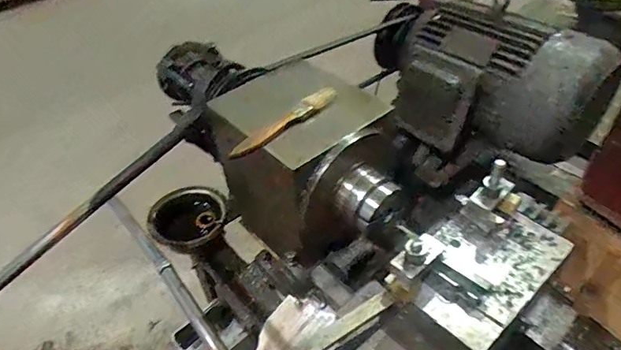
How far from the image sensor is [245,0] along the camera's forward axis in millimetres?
1217

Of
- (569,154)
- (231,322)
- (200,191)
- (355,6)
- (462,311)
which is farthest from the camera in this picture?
(355,6)

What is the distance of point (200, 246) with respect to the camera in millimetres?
745

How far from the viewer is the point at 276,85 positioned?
61.3 cm

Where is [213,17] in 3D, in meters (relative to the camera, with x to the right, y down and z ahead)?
(-0.264, -0.430, 1.204)

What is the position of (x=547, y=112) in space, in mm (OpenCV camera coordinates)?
(330, -87, 617)

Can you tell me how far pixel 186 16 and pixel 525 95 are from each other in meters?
0.794

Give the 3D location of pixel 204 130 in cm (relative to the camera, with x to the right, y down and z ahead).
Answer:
(-15.8, -6.7, 65.7)

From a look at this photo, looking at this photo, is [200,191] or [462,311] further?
[200,191]

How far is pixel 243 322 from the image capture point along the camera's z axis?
69.6 centimetres

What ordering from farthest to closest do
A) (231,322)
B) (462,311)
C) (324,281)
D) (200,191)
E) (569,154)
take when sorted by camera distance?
(200,191) → (231,322) → (569,154) → (324,281) → (462,311)

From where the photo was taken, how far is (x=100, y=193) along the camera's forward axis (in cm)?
56.5

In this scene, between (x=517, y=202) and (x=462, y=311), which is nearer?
(x=462, y=311)

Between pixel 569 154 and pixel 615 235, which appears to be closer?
pixel 615 235

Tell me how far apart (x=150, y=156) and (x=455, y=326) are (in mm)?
441

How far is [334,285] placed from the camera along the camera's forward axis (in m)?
0.564

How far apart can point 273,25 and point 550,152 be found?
98.5 cm

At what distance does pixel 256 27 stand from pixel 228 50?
114mm

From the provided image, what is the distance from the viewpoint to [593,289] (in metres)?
0.594

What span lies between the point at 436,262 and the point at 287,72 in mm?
331

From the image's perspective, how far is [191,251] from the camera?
74.3 cm

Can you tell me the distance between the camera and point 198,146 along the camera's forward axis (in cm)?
68.4

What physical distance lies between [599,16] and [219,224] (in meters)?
1.482
